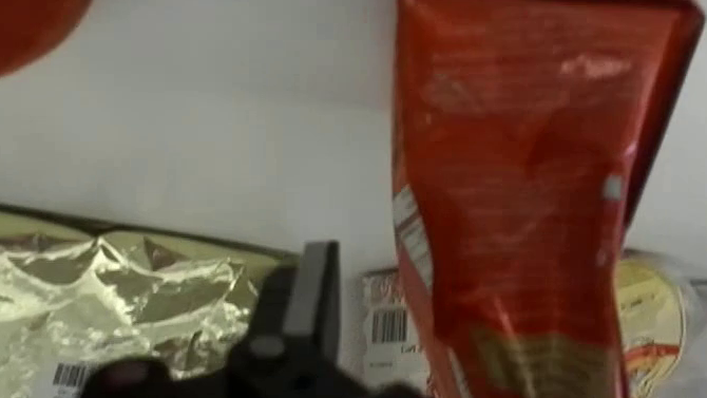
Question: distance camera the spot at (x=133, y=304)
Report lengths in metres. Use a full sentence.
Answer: Looking through the camera, the spot at (x=133, y=304) is about 0.473 m away.

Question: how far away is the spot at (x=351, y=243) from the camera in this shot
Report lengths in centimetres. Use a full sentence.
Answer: Measured from the camera, the spot at (x=351, y=243) is 47.5 cm away.

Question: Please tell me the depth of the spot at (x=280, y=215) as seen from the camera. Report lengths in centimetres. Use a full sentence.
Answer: Looking through the camera, the spot at (x=280, y=215) is about 41.5 cm away.

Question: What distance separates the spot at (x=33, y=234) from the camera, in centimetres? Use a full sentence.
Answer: The range from the camera to the spot at (x=33, y=234) is 44.6 cm.

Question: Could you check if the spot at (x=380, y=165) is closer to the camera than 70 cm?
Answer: yes

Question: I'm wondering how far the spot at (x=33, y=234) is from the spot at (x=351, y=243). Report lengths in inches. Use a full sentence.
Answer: The Euclidean distance from the spot at (x=351, y=243) to the spot at (x=33, y=234) measures 7.1 in.

